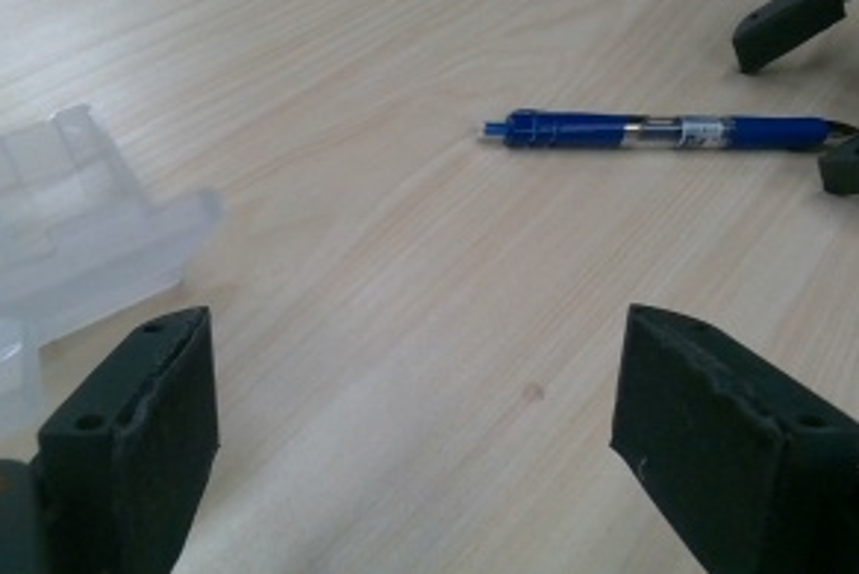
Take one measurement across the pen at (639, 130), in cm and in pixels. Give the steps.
Actual span ≈ 14.4 cm
Edge pixels: (483, 128), (851, 133)
Span in pixels = √((851 - 483)² + (133 - 128)²) = 368 px
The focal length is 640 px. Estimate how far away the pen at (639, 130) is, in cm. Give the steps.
Distance = focal length · actual span / span in pixels = 640 · 14.4 / 368 = 25.0 cm
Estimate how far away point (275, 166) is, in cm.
22.8
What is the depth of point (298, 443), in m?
0.171
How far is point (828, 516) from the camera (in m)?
0.067
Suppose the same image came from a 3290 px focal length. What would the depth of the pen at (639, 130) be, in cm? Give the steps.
Distance = focal length · actual span / span in pixels = 3290 · 14.4 / 368 = 128.7 cm
